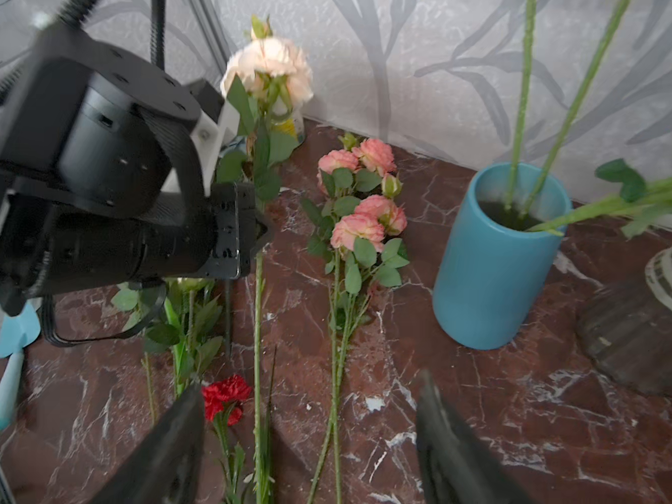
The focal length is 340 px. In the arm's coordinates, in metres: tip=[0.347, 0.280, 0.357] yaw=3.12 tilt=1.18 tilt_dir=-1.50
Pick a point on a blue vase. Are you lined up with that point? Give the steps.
Blue vase: pixel (498, 261)
Where the gripper would land if lowered straight down: (385, 487)
Offset right in the image ~ 0.118 m
Offset up in the image ~ 0.124 m
Image right, in the arm's axes = (cos(yaw), sin(yaw)) = (cos(3.12), sin(3.12)) = (-1.000, 0.022)
Image up, in the arm's axes = (-sin(yaw), cos(yaw)) = (-0.022, -1.000)
Move = offset right * image right + offset up * image up = 0.118 * (-1.000, 0.022) + 0.124 * (-0.022, -1.000) = (-0.121, -0.121) m
New position = tip + move = (0.347, 0.280) + (-0.121, -0.121) = (0.226, 0.159) m
Length of the move = sqrt((-0.121)**2 + (-0.121)**2) = 0.171 m
Lined up (within 0.02 m)? 0.171 >= 0.02, so no
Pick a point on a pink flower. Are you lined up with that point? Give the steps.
Pink flower: pixel (360, 225)
Where the gripper would land if lowered straight down: (385, 487)
Offset right in the image ~ 0.008 m, ignoring height (the point only appears left of the landing spot because of the viewpoint)
Offset up in the image ~ 0.262 m
Image right, in the arm's axes = (cos(yaw), sin(yaw)) = (cos(3.12), sin(3.12)) = (-1.000, 0.022)
Image up, in the arm's axes = (-sin(yaw), cos(yaw)) = (-0.022, -1.000)
Move = offset right * image right + offset up * image up = 0.008 * (-1.000, 0.022) + 0.262 * (-0.022, -1.000) = (-0.014, -0.262) m
New position = tip + move = (0.347, 0.280) + (-0.014, -0.262) = (0.333, 0.018) m
Length of the move = sqrt((-0.014)**2 + (-0.262)**2) = 0.262 m
Lined up (within 0.02 m)? 0.262 >= 0.02, so no
